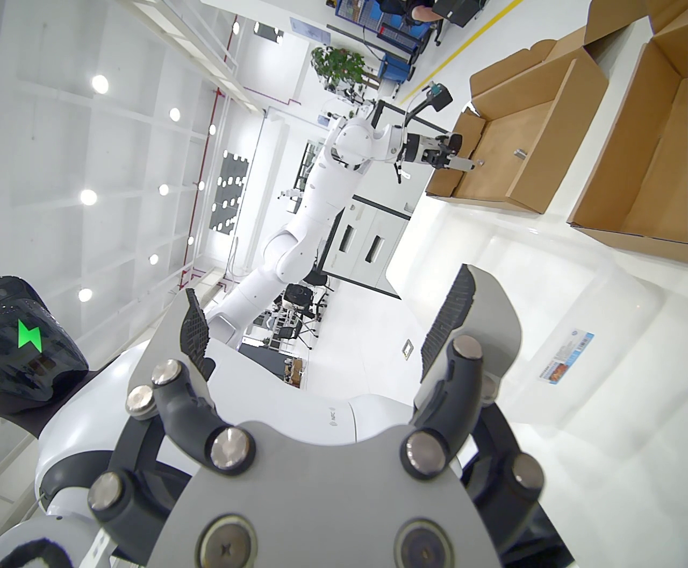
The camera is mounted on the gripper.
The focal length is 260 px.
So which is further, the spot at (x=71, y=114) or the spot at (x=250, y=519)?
The spot at (x=71, y=114) is the farther one.
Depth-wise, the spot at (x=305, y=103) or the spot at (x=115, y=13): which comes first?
the spot at (x=115, y=13)
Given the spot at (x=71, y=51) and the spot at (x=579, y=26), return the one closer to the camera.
The spot at (x=579, y=26) is closer to the camera.
